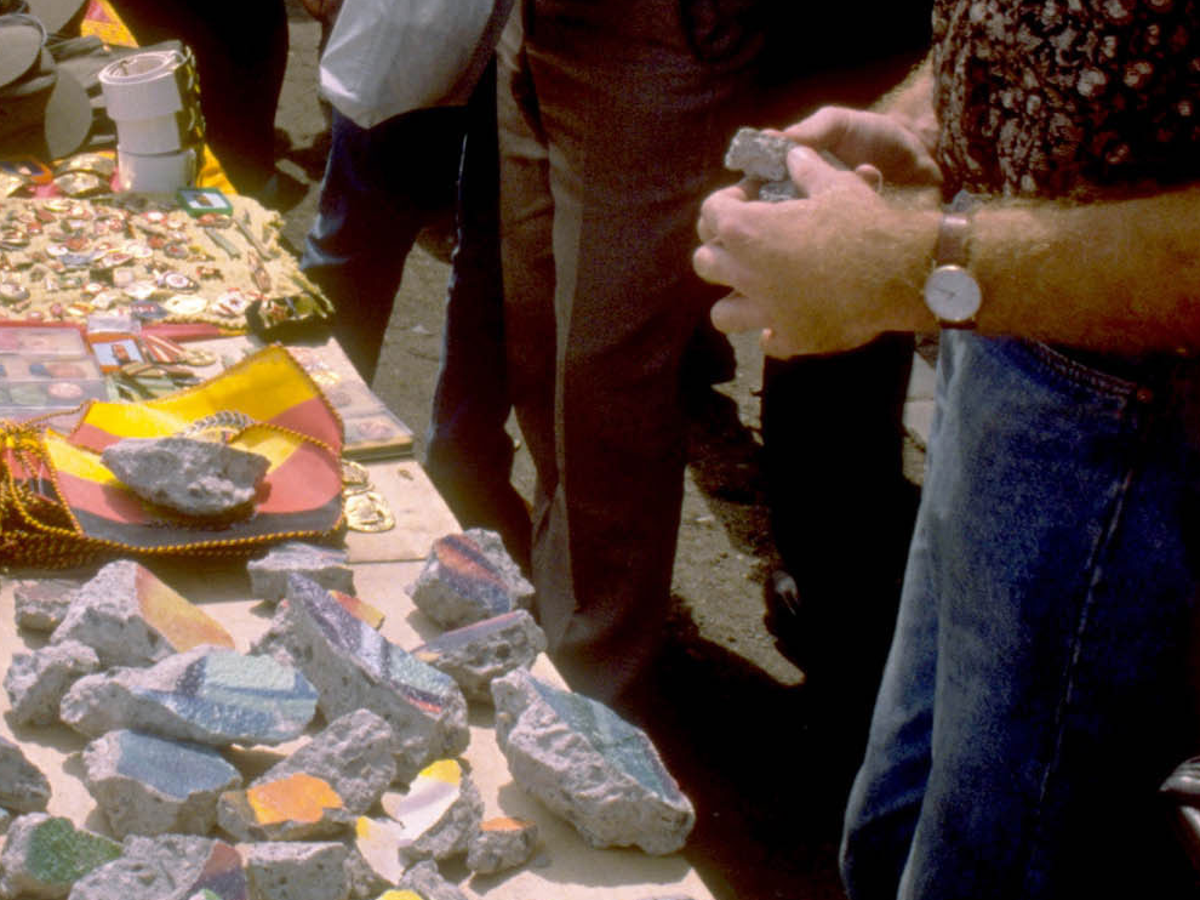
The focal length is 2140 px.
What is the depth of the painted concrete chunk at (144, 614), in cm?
199.5
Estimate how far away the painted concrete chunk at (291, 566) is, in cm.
212.9
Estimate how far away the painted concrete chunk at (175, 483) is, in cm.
219.9
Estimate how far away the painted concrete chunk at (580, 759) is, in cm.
178.8
